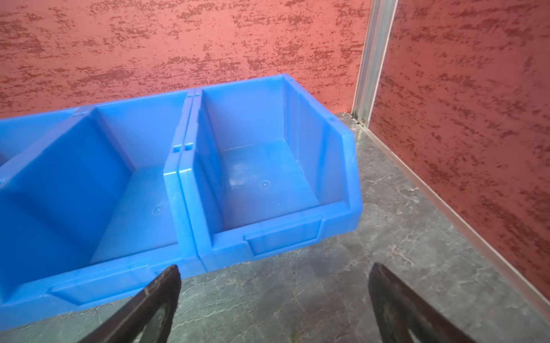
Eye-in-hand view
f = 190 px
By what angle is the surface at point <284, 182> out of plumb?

roughly 90 deg

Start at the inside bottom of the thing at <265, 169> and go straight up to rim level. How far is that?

roughly 11 cm

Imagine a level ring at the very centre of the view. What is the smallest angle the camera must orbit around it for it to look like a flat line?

roughly 41 deg

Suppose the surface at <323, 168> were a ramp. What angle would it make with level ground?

roughly 89 deg

